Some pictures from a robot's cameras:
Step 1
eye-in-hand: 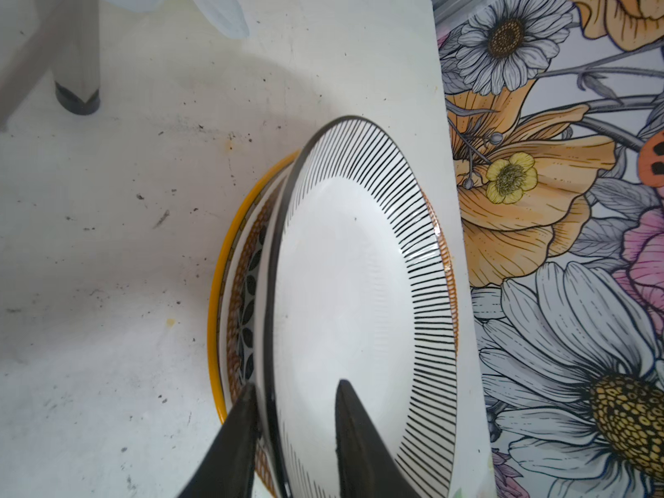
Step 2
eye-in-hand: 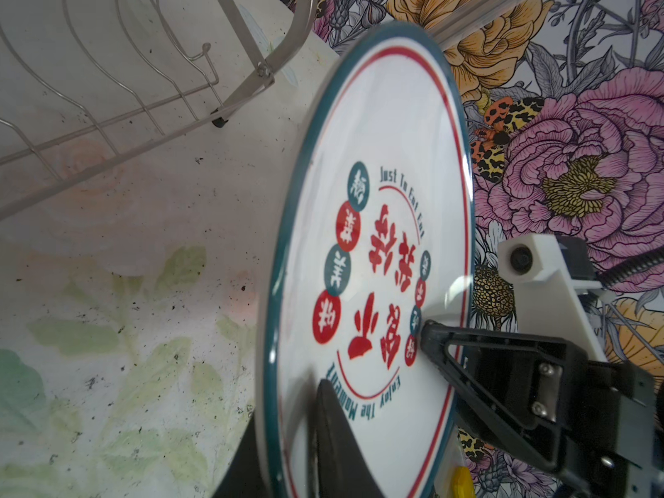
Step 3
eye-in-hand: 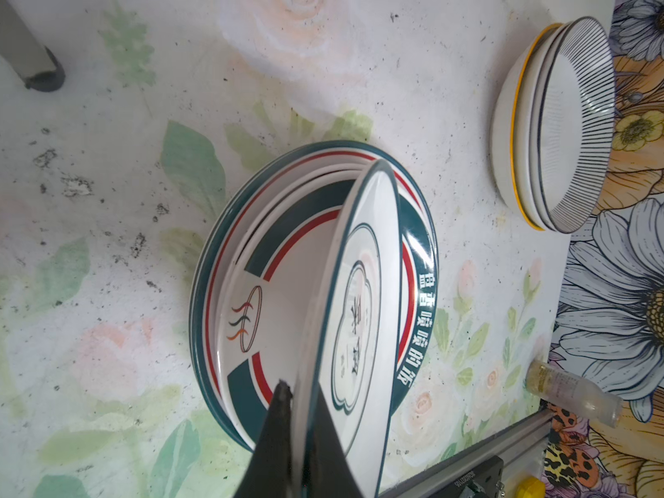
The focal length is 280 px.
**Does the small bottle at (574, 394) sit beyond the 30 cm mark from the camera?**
Yes.

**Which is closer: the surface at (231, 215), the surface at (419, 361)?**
The surface at (231, 215).

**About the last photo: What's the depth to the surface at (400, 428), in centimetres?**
30.5 cm.

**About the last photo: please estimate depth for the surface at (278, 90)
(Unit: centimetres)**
17.4 cm.

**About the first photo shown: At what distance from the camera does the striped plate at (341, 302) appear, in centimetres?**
19.3 cm.

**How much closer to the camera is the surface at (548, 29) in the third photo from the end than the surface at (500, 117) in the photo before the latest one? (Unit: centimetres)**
24.2 cm.

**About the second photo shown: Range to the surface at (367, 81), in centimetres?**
10.0 cm.

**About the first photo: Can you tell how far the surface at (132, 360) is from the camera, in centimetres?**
12.5 cm.

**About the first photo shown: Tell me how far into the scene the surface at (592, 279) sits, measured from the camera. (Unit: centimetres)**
36.3 cm.

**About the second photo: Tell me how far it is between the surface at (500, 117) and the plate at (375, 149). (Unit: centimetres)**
61.1 cm.

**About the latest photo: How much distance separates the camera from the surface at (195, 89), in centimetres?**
14.4 cm.

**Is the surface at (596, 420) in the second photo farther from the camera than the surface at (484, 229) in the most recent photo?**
No.

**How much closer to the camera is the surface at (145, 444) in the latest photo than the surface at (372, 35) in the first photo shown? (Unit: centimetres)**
12.7 cm.

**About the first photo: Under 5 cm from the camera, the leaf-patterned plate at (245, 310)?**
No.

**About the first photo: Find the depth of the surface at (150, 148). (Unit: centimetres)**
13.5 cm.

